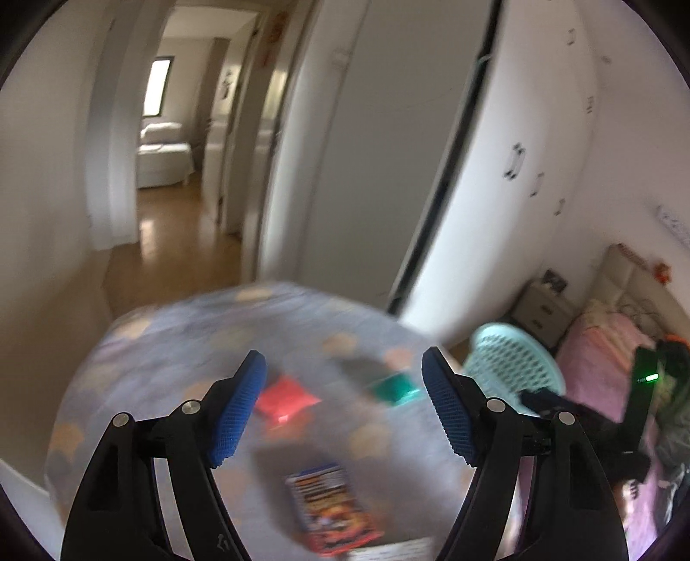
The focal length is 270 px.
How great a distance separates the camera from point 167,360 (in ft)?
0.856

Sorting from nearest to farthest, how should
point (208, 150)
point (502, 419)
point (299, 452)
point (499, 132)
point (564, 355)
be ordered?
point (502, 419) < point (299, 452) < point (499, 132) < point (564, 355) < point (208, 150)

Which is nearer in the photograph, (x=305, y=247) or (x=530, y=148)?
(x=530, y=148)

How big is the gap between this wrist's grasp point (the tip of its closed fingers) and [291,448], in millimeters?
178

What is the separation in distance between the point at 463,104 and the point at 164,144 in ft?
13.192

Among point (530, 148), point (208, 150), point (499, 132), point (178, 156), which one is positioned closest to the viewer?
point (499, 132)

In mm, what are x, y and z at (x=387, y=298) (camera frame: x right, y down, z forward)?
(127, 38, 787)

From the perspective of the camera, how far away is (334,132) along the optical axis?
2.908ft

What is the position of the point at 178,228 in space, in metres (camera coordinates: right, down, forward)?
(-1.488, -0.520, 2.007)

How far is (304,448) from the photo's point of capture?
23.9 cm

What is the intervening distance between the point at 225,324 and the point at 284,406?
14.8 centimetres

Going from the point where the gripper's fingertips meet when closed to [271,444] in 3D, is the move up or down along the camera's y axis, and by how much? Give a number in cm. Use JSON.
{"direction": "down", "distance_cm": 12.8}

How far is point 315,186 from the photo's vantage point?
1.035 metres

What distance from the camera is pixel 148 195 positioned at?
7.928 feet

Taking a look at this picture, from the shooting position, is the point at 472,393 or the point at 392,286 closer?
the point at 472,393

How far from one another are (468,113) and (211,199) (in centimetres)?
254.6

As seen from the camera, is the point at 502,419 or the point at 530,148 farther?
the point at 530,148

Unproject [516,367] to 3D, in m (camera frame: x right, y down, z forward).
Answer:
(0.449, 0.214, 0.567)

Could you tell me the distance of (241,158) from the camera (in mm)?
1781

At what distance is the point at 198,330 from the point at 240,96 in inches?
82.78

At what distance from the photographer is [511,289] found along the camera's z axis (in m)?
1.683

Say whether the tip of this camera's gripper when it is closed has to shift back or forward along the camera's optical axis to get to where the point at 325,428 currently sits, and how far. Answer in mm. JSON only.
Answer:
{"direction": "forward", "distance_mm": 134}

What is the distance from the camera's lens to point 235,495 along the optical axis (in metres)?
0.173

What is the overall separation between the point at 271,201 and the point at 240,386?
38.87 inches

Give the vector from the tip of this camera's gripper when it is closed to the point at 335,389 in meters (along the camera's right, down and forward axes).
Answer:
(-0.011, 0.093, 0.180)

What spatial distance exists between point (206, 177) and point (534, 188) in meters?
2.920

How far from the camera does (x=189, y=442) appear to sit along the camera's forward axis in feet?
0.192
